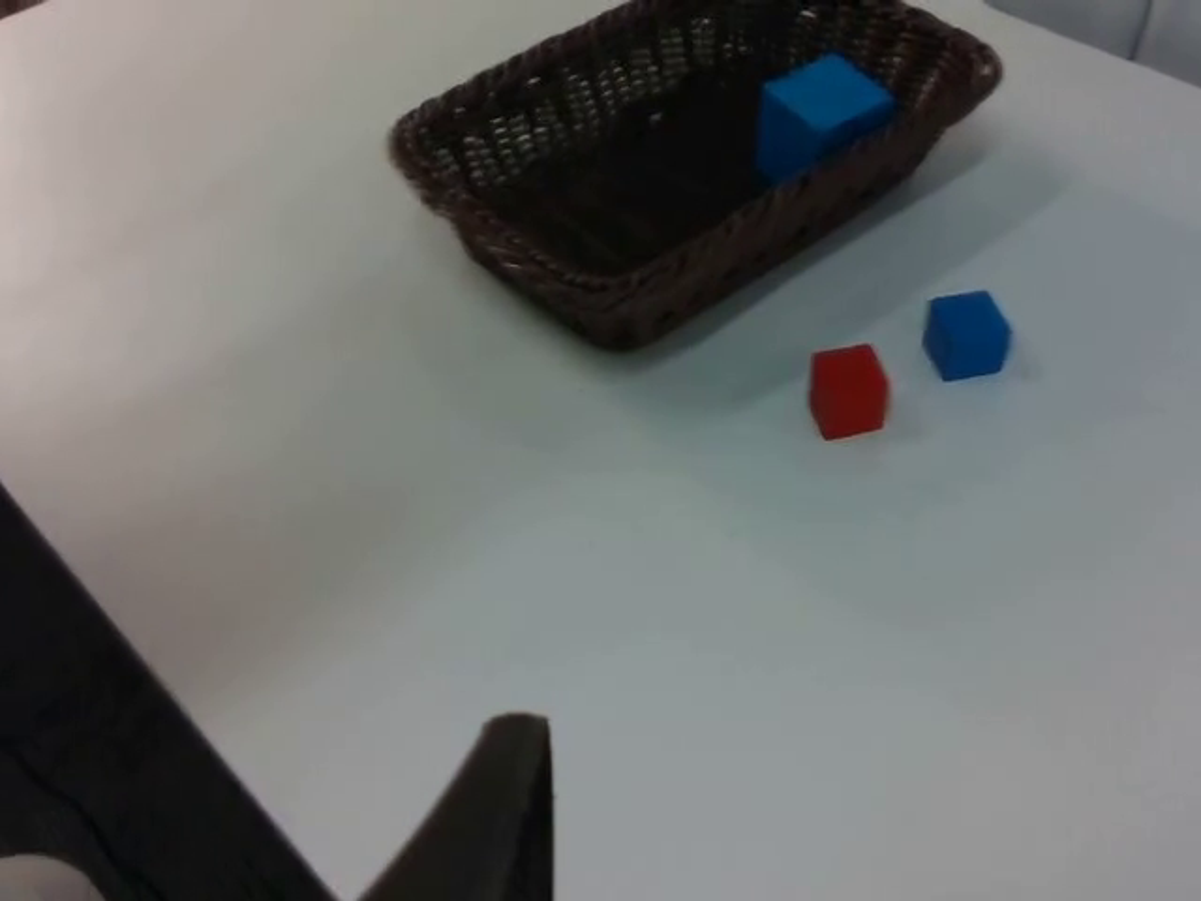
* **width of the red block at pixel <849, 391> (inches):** 1.4
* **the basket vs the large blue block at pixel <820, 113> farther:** large blue block
